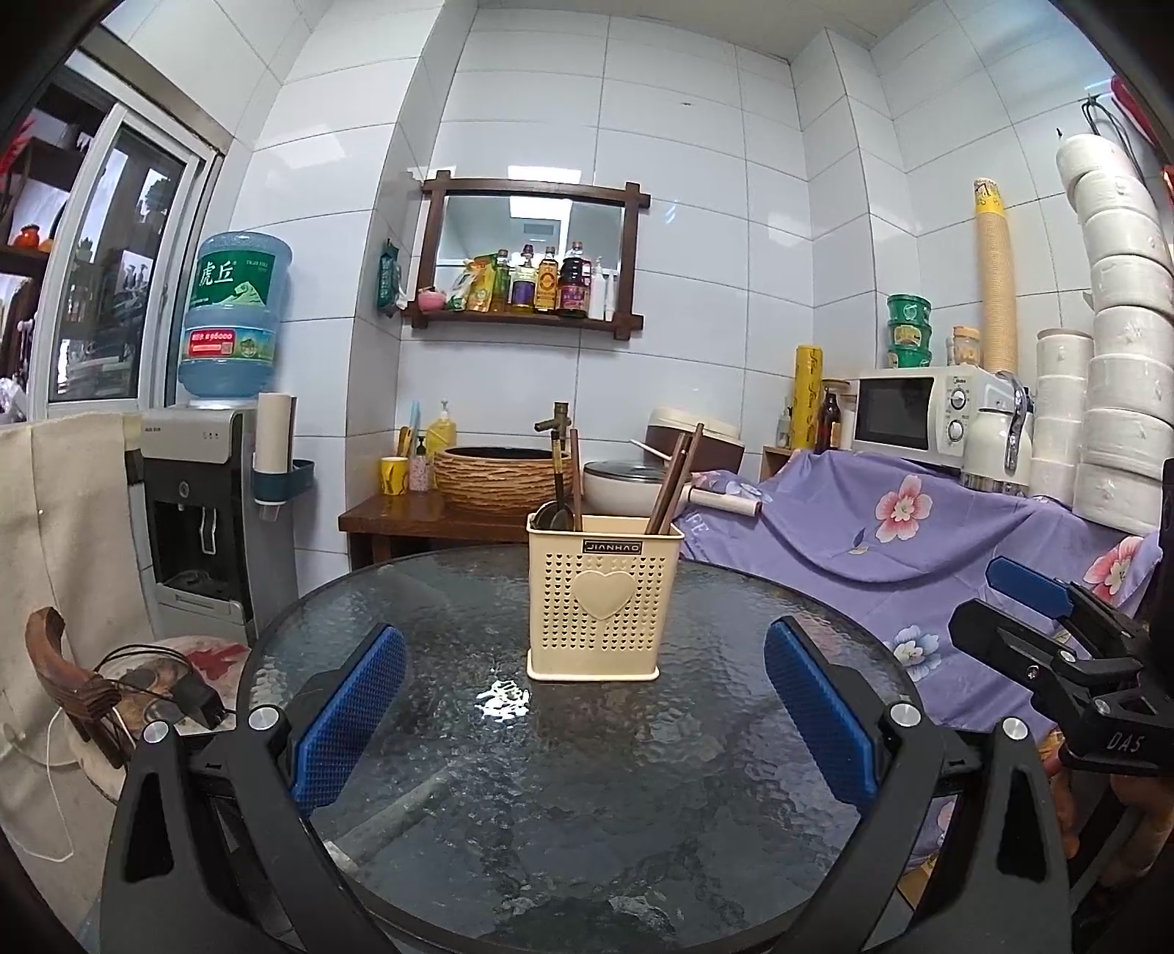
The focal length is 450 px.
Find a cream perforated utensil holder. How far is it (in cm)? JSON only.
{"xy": [601, 584], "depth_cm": 40.1}
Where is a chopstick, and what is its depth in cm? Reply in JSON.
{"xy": [698, 432], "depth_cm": 47.8}
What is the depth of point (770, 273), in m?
1.44
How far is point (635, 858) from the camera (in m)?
0.21
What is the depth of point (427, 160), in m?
1.18
